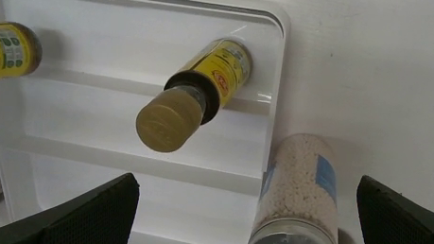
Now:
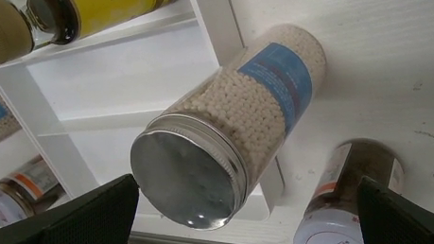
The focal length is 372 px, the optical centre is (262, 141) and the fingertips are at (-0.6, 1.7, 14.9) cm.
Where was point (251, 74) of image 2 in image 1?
[323, 186]
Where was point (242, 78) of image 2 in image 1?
[321, 190]
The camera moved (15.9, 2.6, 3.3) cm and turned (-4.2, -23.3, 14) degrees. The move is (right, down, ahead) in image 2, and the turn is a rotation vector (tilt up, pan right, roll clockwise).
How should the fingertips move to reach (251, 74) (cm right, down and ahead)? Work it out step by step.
Same point in image 1: (323, 186)
Lens distortion: small
Corrected for the turn = (323, 186) rotated by (4.2, 23.3, -14) degrees = (505, 124)
Shift in x = 505 − 251 = 254 px
Pixels from centre = 505 − 262 = 243 px
Depth = (focal length × move right − pixels from centre × move ahead) ÷ shift = (372 × 15.9 − 243 × 3.3) ÷ 254 = (5914.8 − 801.9) ÷ 254 = 5112.9 ÷ 254 = 20.1 cm
Right of the camera = (x − centre x) × depth ÷ focal length = (251 − 262) × 20.1 ÷ 372 = -0.6 cm
Down from the camera = (y − centre y) × depth ÷ focal length = (74 − 141) × 20.1 ÷ 372 = -3.6 cm
From the fingertips = (right, down, depth) − fingertips = (-0.6, -3.6, 20.1) − (-0.6, 1.7, 14.9) = (0.0, -5.3, 5.2) cm
Between the fingers? no
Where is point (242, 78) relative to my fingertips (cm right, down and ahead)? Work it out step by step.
Same point in image 1: (321, 190)
Lens distortion: small
Corrected for the turn = (321, 190) rotated by (4.2, 23.3, -14) degrees = (504, 129)
Shift in x = 504 − 242 = 262 px
Pixels from centre = 504 − 262 = 242 px
Depth = (focal length × move right − pixels from centre × move ahead) ÷ shift = (372 × 15.9 − 242 × 3.3) ÷ 262 = (5914.8 − 798.6) ÷ 262 = 5116.2 ÷ 262 = 19.5 cm
Right of the camera = (x − centre x) × depth ÷ focal length = (242 − 262) × 19.5 ÷ 372 = -1.0 cm
Down from the camera = (y − centre y) × depth ÷ focal length = (78 − 141) × 19.5 ÷ 372 = -3.3 cm
From the fingertips = (right, down, depth) − fingertips = (-1.0, -3.3, 19.5) − (-0.6, 1.7, 14.9) = (-0.4, -5.0, 4.6) cm
Between the fingers? no
